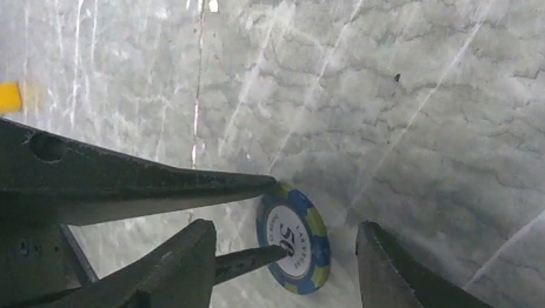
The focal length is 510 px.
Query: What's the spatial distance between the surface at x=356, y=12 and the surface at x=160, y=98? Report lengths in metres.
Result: 0.143
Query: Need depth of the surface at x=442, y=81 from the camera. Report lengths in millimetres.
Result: 122
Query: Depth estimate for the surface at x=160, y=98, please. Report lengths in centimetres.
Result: 26.0
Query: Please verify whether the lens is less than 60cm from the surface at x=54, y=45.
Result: Yes.
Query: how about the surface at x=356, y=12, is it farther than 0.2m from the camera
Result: No.
